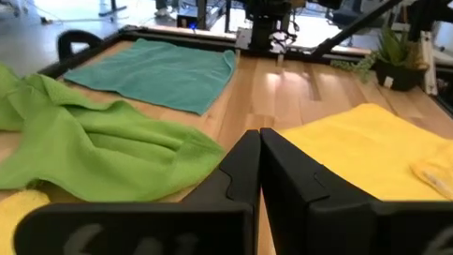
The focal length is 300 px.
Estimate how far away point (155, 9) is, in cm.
403.8
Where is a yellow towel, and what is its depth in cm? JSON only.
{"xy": [404, 164], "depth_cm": 39.5}
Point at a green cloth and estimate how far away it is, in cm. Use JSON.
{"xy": [117, 156], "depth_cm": 33.8}
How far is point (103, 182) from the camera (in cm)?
31.3
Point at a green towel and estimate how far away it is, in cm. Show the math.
Pixel: (171, 76)
Edges: (85, 65), (226, 83)
Size in pixels = √((226 − 85)² + (83 − 65)²) = 142 px
Actual size ≈ 28.9 cm
Depth = focal length × actual size ÷ size in pixels = 300 × 28.9 ÷ 142 = 61.1 cm
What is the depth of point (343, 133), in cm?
45.4
